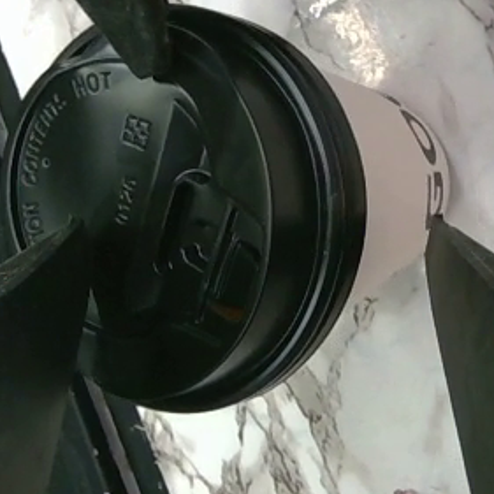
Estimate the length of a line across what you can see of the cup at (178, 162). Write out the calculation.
Real size ≈ 8.2 cm
Endpoints: (72, 46), (329, 328)
Size in pixels = √((329 − 72)² + (328 − 46)²) = 382 px
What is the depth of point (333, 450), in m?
0.262
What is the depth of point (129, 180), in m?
0.144
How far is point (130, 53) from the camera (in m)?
0.132
